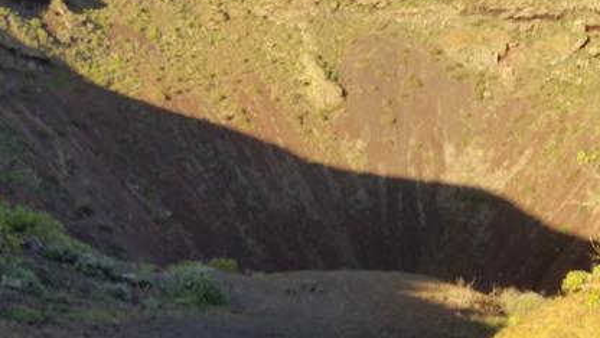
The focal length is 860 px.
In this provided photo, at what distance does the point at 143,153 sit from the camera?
47168 millimetres

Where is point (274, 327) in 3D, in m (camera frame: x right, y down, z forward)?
(-0.72, 4.11, 22.99)

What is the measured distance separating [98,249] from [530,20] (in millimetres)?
33710

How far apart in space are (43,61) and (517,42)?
1177 inches

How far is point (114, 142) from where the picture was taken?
47080mm

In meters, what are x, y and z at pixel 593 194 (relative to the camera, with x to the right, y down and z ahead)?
(13.83, 1.08, 43.49)

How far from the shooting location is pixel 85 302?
22.2 meters

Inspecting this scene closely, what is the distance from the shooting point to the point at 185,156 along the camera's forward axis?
48056 millimetres

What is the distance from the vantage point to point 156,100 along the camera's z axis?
50.9 metres

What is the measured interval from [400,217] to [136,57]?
64.0 feet

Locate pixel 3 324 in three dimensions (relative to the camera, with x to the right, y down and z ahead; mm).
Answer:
(-6420, 3369, 18220)

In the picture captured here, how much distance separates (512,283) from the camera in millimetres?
42175

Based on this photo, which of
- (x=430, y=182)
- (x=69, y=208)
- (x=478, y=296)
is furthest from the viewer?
(x=430, y=182)

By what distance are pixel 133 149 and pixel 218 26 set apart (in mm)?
14939

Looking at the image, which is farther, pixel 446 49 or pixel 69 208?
pixel 446 49

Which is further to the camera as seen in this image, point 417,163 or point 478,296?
point 417,163

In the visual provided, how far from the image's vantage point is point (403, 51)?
5820 cm

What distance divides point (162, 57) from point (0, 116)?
13047mm

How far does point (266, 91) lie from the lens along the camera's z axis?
54480mm

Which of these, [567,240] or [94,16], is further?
[94,16]

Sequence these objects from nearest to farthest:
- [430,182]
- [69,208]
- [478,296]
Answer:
[478,296] < [69,208] < [430,182]

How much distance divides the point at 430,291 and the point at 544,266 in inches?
500

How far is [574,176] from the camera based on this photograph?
154 ft
